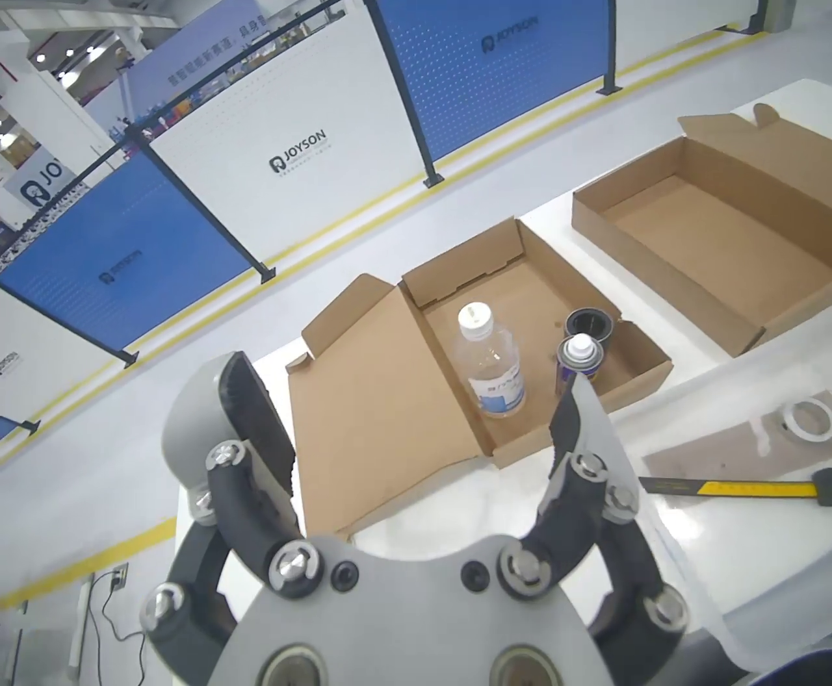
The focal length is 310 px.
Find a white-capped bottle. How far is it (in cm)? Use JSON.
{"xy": [486, 351], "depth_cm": 29.6}
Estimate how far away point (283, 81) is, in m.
1.667
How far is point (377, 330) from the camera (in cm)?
49.6
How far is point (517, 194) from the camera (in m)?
1.855
